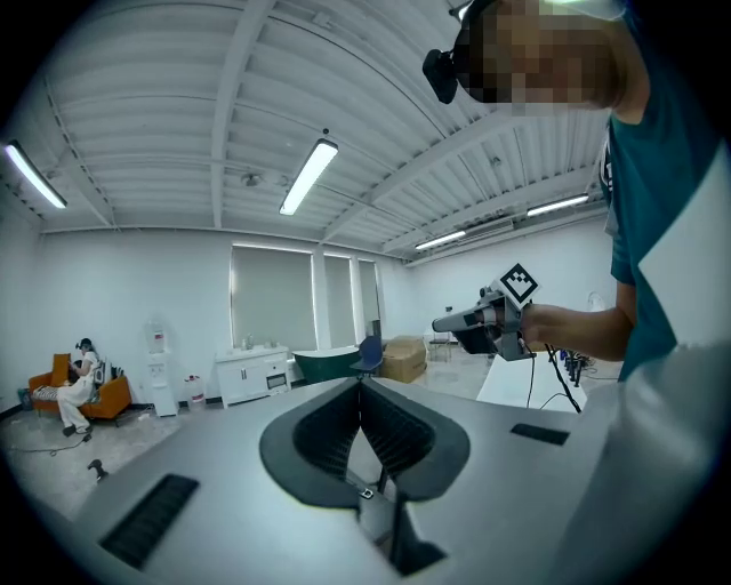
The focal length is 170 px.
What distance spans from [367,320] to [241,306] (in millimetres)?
2961

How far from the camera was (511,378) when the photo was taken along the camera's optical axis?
110.8cm

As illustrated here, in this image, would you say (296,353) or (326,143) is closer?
(326,143)

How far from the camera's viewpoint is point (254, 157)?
1.405 meters

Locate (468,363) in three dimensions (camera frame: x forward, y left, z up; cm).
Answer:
(307.5, -214.0, -148.9)

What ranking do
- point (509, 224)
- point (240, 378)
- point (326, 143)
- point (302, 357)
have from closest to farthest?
point (326, 143) → point (240, 378) → point (302, 357) → point (509, 224)

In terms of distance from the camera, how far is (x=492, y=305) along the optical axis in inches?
10.08

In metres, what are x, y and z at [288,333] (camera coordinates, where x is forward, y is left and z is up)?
(3.159, 1.496, -0.812)

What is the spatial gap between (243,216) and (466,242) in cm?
522.5

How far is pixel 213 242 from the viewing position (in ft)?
7.767

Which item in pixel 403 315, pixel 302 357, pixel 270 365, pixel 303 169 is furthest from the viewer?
pixel 403 315

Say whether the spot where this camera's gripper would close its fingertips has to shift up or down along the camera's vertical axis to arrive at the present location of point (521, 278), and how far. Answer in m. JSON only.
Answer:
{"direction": "up", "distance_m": 0.076}

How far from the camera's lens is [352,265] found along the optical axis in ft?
14.402

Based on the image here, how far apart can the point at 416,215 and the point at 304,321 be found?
318.3 centimetres

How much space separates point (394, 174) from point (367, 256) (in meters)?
2.780

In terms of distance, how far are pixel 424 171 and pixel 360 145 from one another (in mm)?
819

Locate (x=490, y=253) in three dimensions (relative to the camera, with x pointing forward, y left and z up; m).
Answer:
(4.011, -3.415, 1.052)

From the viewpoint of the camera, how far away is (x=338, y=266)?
13.648ft

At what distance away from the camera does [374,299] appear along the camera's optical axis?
15.619 ft

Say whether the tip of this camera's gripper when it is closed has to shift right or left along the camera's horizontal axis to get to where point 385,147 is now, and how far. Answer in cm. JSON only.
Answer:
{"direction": "right", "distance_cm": 22.6}

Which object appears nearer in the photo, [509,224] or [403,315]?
[509,224]

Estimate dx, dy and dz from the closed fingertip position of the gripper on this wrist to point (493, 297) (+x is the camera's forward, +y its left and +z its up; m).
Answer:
(0.142, -0.211, 0.043)

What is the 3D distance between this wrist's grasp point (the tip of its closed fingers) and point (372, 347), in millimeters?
2875

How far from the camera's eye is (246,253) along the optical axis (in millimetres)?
2798

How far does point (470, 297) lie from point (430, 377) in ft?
9.087

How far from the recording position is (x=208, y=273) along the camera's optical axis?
2.285m
